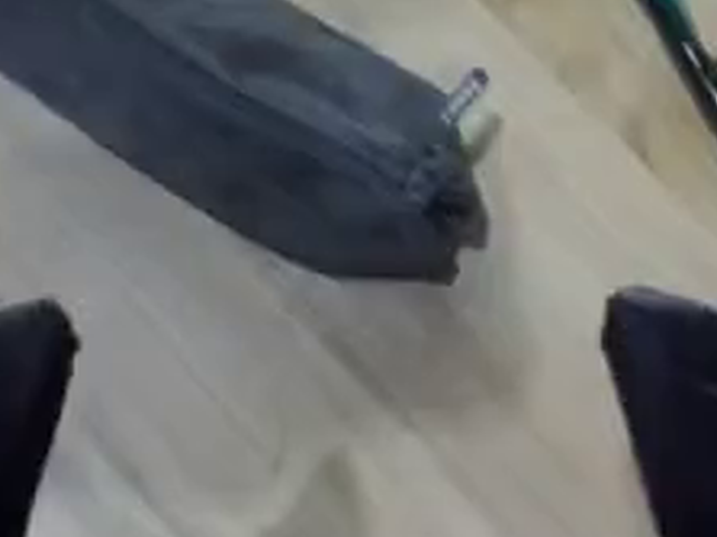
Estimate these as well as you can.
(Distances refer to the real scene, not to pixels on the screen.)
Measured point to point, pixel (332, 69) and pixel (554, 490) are 17.4 centimetres apart.
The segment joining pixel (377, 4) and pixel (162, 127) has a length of 11.5 centimetres.
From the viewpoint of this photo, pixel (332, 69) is 39.7 centimetres away.
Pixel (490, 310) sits 44.6 centimetres from the camera.
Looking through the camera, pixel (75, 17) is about 38.3 centimetres away.
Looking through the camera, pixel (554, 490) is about 43.5 centimetres away.
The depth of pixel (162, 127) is 39.9 centimetres.
